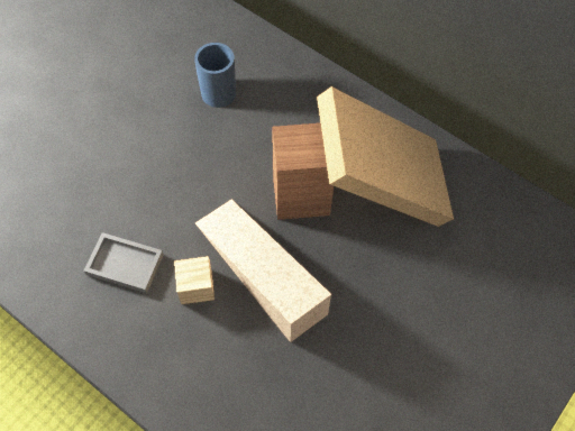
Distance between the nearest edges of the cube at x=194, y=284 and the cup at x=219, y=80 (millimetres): 245 mm
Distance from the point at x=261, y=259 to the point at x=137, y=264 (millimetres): 157 mm
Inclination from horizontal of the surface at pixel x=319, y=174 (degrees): 90 degrees
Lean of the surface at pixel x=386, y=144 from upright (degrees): 48 degrees
